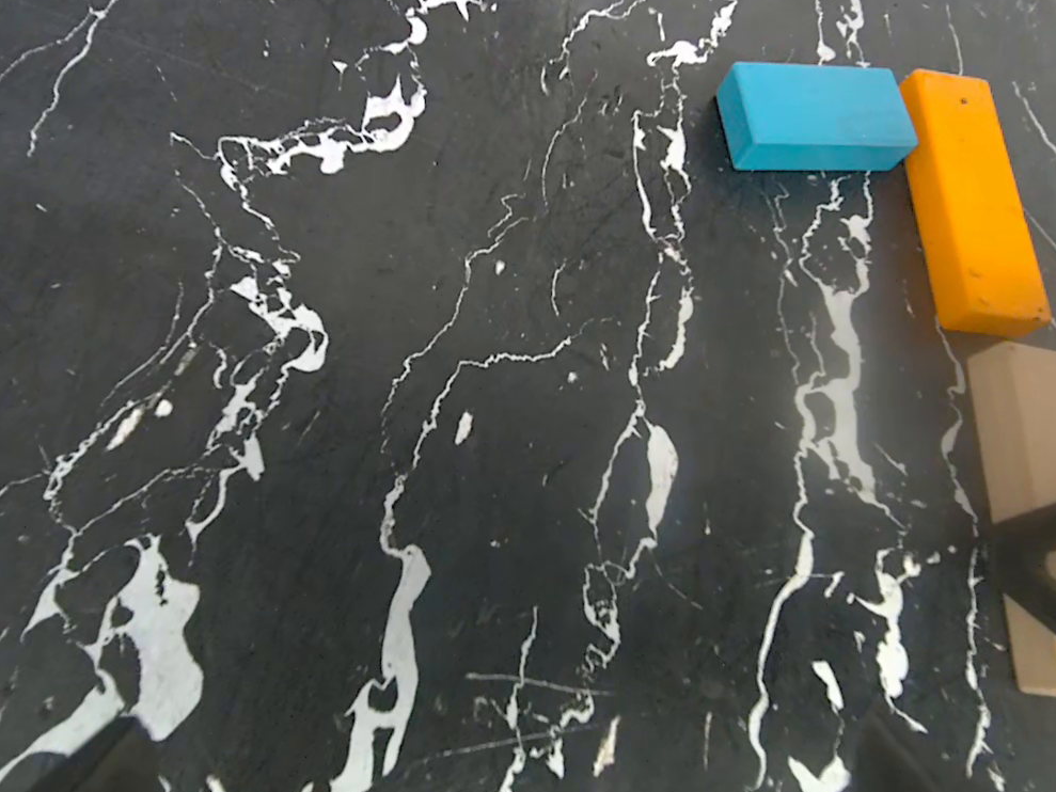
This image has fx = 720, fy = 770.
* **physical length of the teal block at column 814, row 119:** 6.4 cm
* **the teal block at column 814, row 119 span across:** 3.3 cm
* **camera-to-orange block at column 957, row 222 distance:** 22.7 cm
